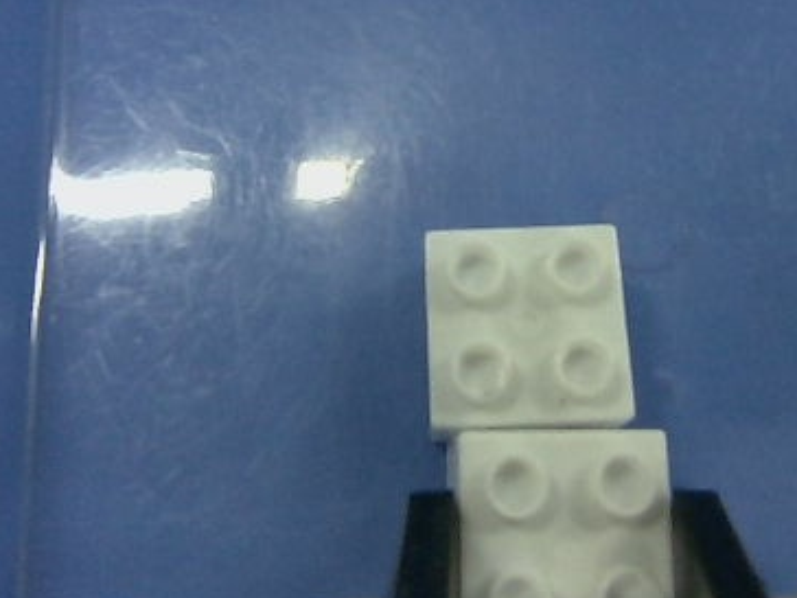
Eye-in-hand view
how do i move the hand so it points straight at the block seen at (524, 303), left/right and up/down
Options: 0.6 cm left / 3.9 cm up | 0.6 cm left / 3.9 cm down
0.6 cm left / 3.9 cm up
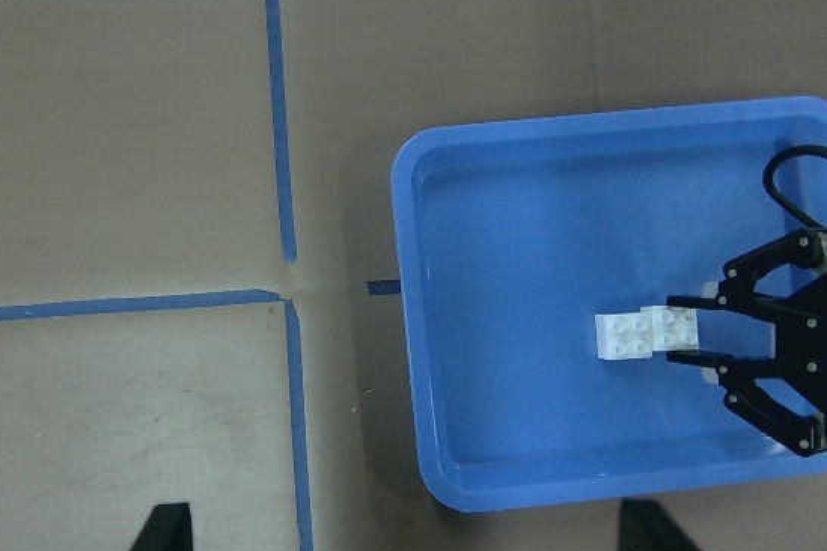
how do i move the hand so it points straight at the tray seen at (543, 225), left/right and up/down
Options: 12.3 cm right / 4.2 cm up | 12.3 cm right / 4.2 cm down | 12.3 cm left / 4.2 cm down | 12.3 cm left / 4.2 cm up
12.3 cm right / 4.2 cm up
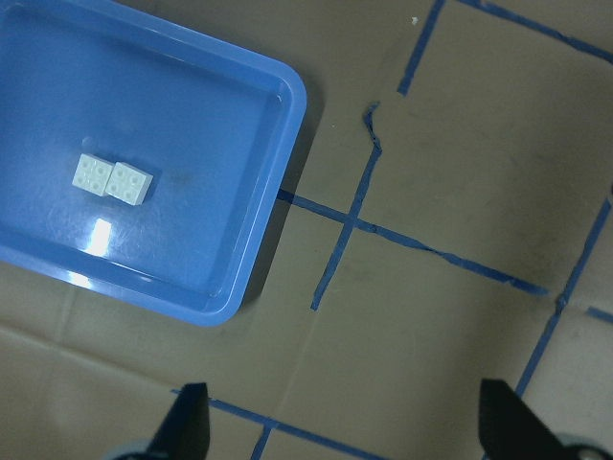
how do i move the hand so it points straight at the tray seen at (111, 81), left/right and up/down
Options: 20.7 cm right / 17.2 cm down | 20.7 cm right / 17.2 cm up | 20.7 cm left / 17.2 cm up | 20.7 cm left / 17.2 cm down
20.7 cm left / 17.2 cm up
